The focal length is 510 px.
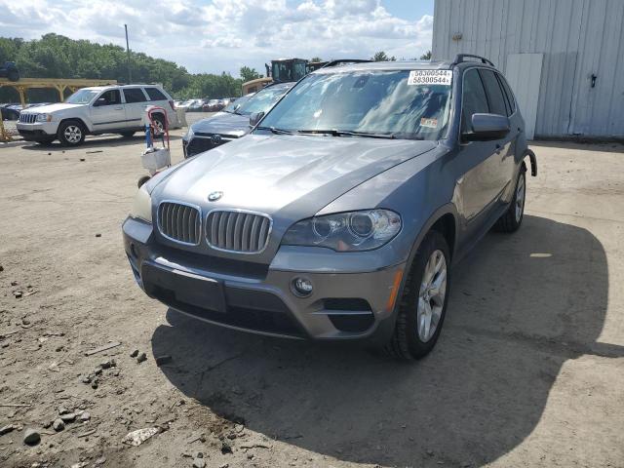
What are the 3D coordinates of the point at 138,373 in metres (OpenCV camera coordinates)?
(-1.03, 0.83, 3.03)

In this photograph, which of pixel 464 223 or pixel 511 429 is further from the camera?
pixel 464 223

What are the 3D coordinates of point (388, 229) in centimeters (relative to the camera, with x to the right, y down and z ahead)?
(39, -2, 259)

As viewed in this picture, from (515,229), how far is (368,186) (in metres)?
3.56

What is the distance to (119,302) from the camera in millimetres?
4023

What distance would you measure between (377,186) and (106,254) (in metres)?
3.43

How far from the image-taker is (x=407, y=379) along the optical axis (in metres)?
2.90

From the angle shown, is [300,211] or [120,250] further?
[120,250]

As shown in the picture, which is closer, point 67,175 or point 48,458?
point 48,458

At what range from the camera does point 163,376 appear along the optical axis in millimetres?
2992

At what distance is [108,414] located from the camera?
266 centimetres

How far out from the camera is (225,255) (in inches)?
106

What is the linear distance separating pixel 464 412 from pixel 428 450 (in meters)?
0.37

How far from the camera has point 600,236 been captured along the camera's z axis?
556cm

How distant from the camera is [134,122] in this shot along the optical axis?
16547 millimetres

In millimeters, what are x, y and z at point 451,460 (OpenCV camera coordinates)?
(623, 1010, 2279)

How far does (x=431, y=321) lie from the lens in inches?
123

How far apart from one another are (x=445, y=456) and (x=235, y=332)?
5.40 feet

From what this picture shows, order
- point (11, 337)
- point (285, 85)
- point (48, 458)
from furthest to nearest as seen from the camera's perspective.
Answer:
point (285, 85), point (11, 337), point (48, 458)

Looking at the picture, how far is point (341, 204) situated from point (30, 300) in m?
2.90

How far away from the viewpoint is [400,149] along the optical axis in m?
3.29

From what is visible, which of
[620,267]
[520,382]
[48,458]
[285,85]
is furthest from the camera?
[285,85]

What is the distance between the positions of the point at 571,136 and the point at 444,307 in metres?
14.2
